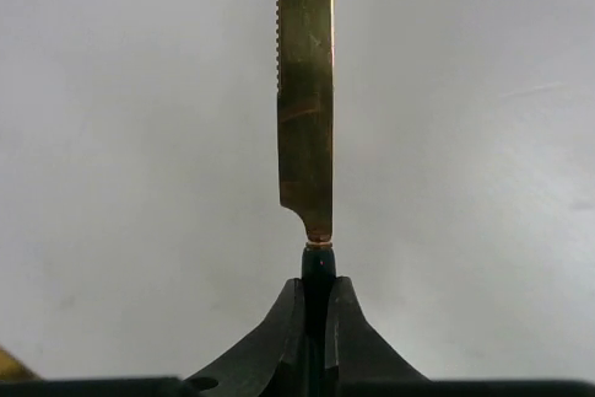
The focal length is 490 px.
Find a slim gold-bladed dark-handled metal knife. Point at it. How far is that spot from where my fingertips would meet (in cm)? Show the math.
Where the fingertips would meet: at (322, 289), depth ~ 14.9 cm
Slim gold-bladed dark-handled metal knife: at (306, 75), depth ~ 12.4 cm
Ahead = object depth - fingertip depth = 12.4 - 14.9 = -2.5 cm
Right of the fingertips ~ -0.3 cm
Down from the fingertips ~ -5.8 cm
Distance = sqrt(ahead**2 + right**2 + down**2) = sqrt((-2.5)**2 + (-0.3)**2 + (-5.8)**2) = 6.3 cm
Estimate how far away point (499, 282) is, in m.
0.232
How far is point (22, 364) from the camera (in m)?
0.277
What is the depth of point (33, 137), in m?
0.265
